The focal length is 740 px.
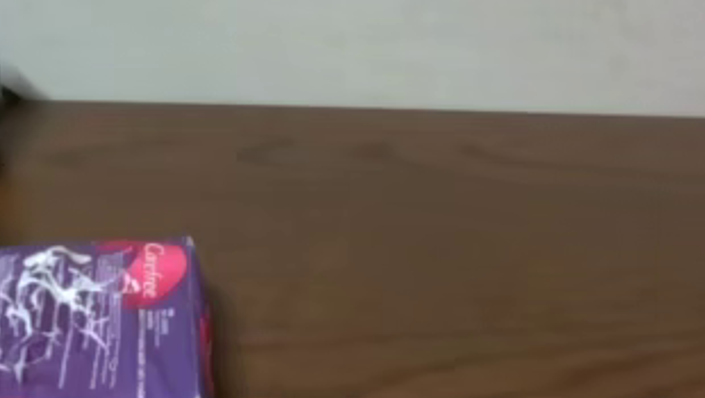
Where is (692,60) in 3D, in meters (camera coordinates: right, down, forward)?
(0.261, -0.108, 0.629)

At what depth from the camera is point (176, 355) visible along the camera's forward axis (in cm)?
26.1

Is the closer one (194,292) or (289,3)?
(194,292)

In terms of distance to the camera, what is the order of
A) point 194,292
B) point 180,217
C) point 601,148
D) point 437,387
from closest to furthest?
point 194,292, point 437,387, point 180,217, point 601,148

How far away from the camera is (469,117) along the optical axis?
2.024ft

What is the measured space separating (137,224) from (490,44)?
31.8cm

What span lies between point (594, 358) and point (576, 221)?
13.0cm

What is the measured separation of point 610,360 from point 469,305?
70 mm

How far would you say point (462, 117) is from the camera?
0.616 m

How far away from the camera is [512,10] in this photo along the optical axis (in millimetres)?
590

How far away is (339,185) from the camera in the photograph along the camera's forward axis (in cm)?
50.1

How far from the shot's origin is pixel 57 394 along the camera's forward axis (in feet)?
0.787

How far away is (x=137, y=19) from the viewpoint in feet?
1.820

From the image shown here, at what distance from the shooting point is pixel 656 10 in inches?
23.81

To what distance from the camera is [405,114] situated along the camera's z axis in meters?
0.612

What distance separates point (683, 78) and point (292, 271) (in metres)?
0.393

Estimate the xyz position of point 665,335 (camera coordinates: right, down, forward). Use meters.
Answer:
(0.153, 0.069, 0.396)

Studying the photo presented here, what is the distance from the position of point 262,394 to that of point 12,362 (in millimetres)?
117

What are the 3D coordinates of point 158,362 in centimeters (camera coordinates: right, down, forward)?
(-7.0, 5.9, 25.8)

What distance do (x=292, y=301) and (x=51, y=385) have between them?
0.163 m

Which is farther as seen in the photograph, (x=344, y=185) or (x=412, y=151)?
(x=412, y=151)

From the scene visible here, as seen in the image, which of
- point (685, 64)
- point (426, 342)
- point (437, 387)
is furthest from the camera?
point (685, 64)

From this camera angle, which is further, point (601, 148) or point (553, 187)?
point (601, 148)
